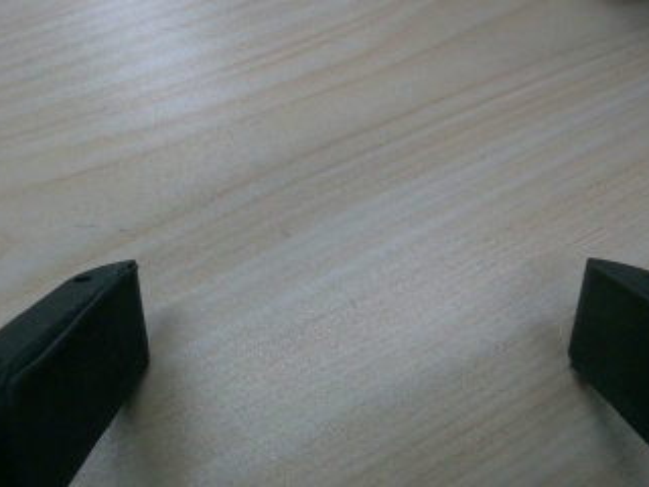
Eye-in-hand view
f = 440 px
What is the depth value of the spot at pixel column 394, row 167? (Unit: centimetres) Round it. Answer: That's 13 centimetres.
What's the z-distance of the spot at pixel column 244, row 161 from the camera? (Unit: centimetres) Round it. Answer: Approximately 13 centimetres.
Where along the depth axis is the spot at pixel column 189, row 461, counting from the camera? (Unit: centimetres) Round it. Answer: Somewhere near 9 centimetres.
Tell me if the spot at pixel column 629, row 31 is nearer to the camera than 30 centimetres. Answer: Yep.
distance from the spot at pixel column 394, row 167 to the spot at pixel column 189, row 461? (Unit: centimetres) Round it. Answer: I get 9 centimetres.
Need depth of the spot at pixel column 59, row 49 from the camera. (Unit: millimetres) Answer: Its depth is about 154 millimetres.
